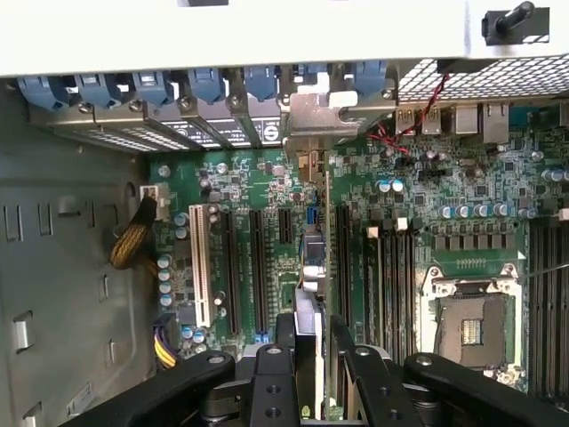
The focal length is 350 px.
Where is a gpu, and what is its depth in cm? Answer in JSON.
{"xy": [311, 258], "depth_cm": 14.6}
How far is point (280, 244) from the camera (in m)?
0.248
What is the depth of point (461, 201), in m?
0.253
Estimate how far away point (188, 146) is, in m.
0.225
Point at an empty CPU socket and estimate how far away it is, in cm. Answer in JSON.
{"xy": [469, 320], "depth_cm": 25.8}
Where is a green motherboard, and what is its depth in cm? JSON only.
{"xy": [240, 182], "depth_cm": 25.2}
